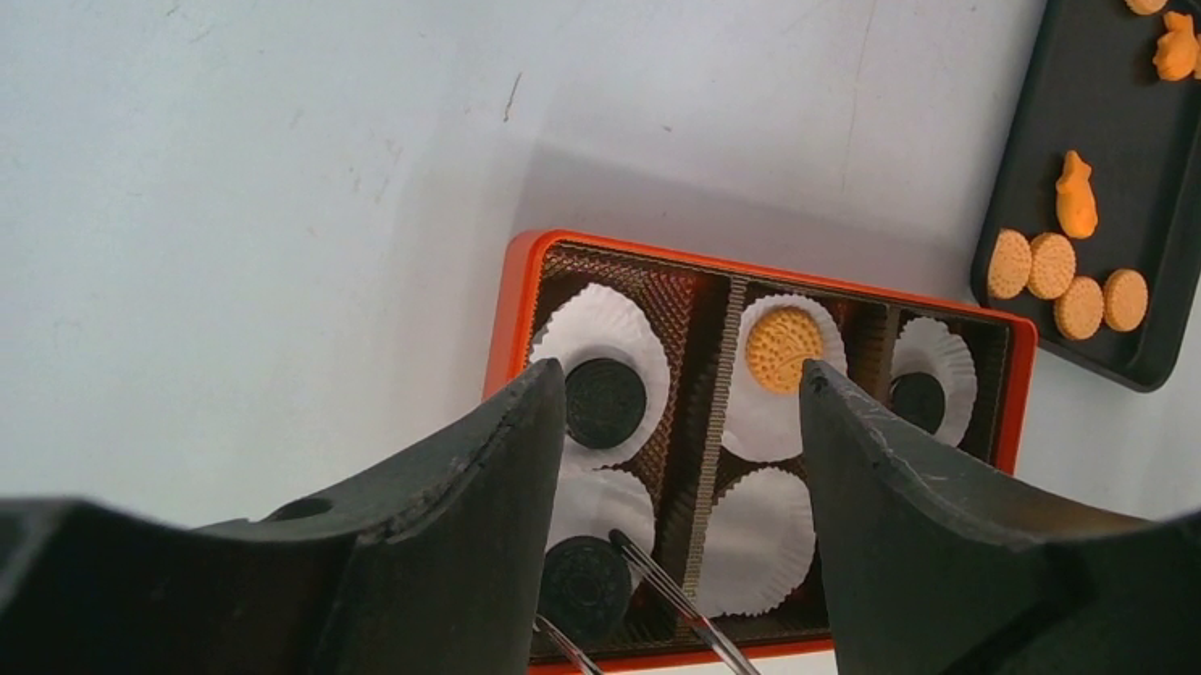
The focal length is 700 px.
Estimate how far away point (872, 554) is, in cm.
9.0
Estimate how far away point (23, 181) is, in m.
0.263
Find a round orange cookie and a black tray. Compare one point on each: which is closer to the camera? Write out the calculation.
Round orange cookie: at (785, 347), depth ≈ 39.8 cm
Black tray: at (1114, 126), depth ≈ 53.9 cm
Comparison: 39.8 < 53.9
Closer: round orange cookie
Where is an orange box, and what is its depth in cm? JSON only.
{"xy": [514, 304], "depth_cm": 31.0}
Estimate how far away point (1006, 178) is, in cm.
47.0
